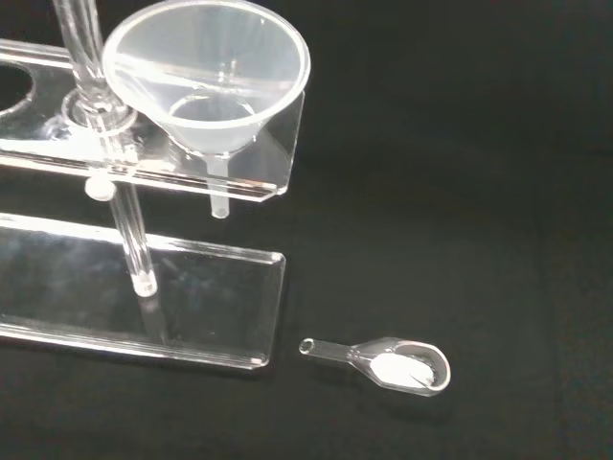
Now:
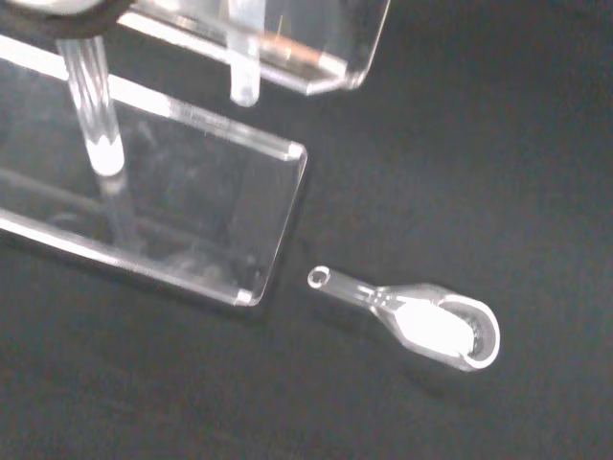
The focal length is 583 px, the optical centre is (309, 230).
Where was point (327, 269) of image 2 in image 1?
[312, 339]
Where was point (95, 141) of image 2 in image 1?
[137, 271]
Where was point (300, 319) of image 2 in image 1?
[298, 377]
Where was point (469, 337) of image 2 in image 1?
[429, 373]
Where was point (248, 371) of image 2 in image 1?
[265, 420]
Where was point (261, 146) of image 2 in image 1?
[251, 258]
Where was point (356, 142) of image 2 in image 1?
[321, 246]
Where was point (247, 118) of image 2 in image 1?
[238, 243]
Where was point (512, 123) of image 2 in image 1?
[433, 215]
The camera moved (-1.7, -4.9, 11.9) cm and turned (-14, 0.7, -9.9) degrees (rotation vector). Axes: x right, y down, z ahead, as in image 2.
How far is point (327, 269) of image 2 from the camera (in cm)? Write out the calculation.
Match in image 1: (312, 339)
Lens distortion: small
Corrected for the turn = (312, 339) rotated by (14, -0.7, 9.9) degrees = (299, 194)
Parallax in y = 194 − 269 = -75 px
Pixels from centre = 194 − 230 = -36 px
Depth = (focal length × move down − pixels from centre × move ahead) / parallax = (583 × (-4.9) − (-36) × 11.9) / (-75) = (-2856.7 − (-428.4)) / (-75) = -2428.3 / (-75) = 32.4 cm
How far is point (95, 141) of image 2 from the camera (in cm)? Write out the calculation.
Match in image 1: (137, 271)
Lens distortion: small
Corrected for the turn = (137, 271) rotated by (14, -0.7, 9.9) degrees = (134, 96)
Parallax in y = 96 − 141 = -45 px
Pixels from centre = 96 − 230 = -134 px
Depth = (focal length × move down − pixels from centre × move ahead) / parallax = (583 × (-4.9) − (-134) × 11.9) / (-45) = (-2856.7 − (-1594.6)) / (-45) = -1262.1 / (-45) = 28.0 cm
